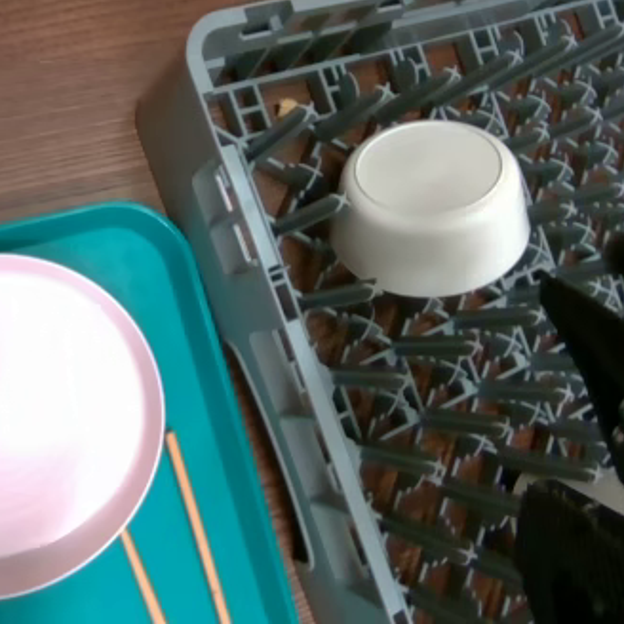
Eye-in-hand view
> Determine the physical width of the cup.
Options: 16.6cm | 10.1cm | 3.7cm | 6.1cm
10.1cm
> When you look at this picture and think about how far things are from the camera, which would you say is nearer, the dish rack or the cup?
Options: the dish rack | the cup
the cup
